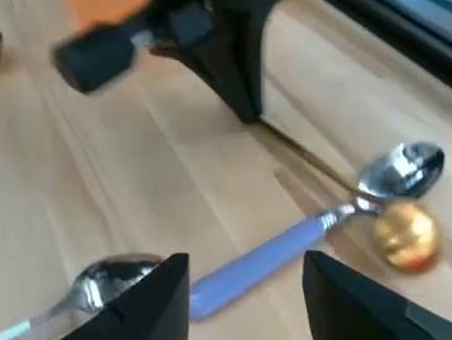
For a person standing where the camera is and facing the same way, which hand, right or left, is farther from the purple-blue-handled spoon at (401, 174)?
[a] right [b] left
[b] left
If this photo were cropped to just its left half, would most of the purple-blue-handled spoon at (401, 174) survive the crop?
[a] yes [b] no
[b] no
